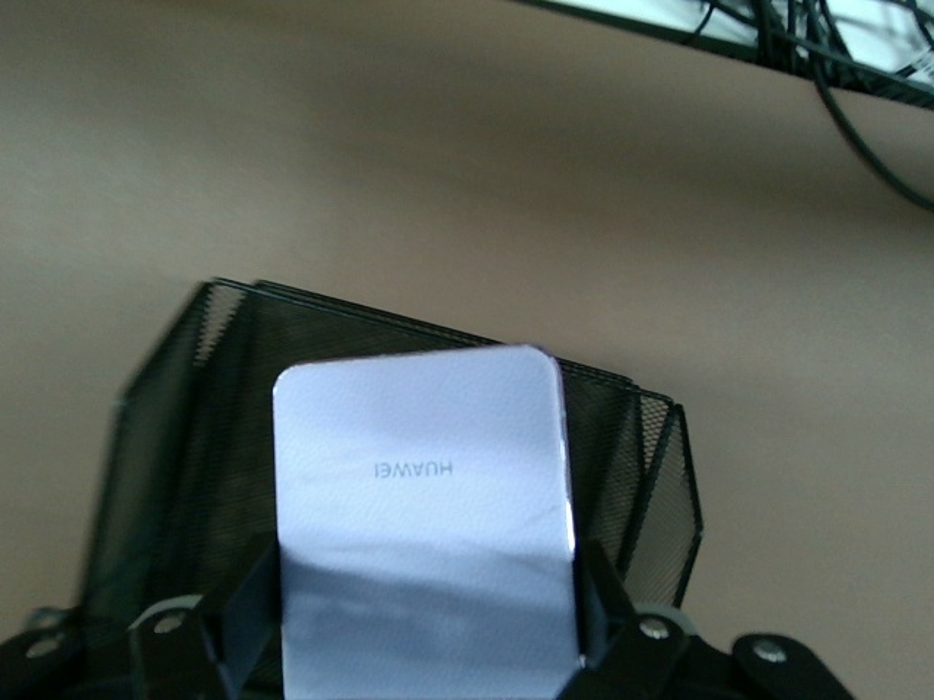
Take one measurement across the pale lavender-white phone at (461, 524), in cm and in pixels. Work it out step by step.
Actual span ≈ 7.3 cm
Opposite edges: (278, 533), (575, 520)
Apparent span = sqrt((575 - 278)^2 + (533 - 520)^2) = 297 px
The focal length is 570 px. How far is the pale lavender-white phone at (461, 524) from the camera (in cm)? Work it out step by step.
Depth = focal length * actual span / apparent span = 570 * 7.3 / 297 = 14.0 cm
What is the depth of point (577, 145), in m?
0.340
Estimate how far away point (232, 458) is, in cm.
34.0
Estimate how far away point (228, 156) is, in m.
0.323
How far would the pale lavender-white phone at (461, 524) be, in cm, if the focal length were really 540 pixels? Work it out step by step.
Depth = focal length * actual span / apparent span = 540 * 7.3 / 297 = 13.3 cm
